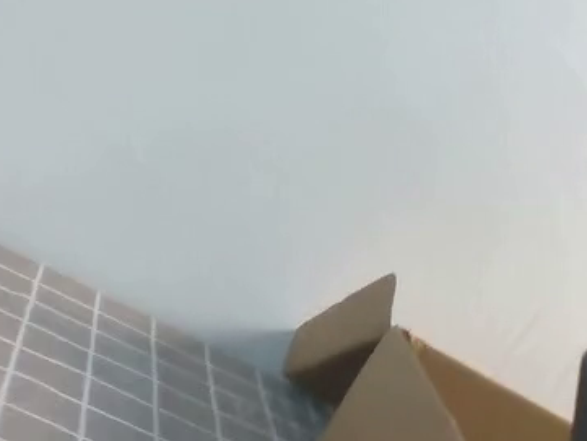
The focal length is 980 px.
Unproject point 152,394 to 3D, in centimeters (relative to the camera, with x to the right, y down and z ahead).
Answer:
(-9.3, 11.5, 64.9)

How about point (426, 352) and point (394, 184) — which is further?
point (394, 184)

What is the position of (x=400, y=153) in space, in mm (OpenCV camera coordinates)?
(85, -53, 783)

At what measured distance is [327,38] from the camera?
746mm

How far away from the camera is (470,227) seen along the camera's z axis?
812 mm

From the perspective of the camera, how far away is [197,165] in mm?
758

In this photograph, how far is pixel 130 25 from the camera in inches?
28.31

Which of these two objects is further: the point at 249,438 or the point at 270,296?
the point at 270,296

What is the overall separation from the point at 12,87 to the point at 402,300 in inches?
13.87

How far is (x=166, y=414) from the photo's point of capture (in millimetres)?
631

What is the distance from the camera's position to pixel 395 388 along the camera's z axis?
0.575 meters

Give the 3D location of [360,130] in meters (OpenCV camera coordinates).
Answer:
(0.052, -0.070, 0.772)

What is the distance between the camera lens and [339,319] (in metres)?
0.755

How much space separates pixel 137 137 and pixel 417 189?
227 mm

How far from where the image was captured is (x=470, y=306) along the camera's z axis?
83.3 centimetres

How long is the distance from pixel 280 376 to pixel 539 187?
26.3 cm

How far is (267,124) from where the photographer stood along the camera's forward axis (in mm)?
758

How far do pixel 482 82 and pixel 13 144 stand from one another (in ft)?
1.188

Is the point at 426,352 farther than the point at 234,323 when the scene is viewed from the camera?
No

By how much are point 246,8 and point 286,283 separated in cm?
22.1

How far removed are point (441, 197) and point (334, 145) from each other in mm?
101
